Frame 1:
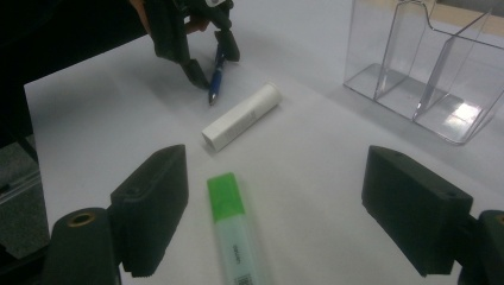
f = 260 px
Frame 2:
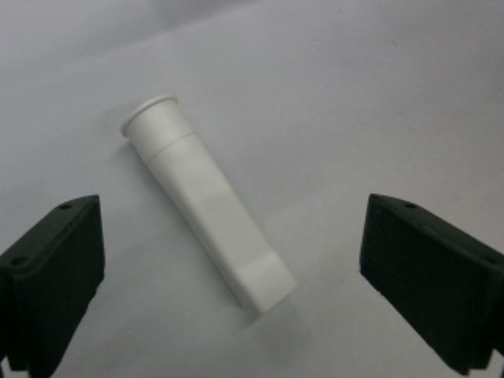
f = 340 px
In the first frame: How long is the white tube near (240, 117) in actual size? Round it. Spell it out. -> nine centimetres
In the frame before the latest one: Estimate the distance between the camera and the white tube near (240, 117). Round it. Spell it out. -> twenty-five centimetres
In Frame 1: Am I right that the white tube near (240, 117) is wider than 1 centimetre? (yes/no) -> yes
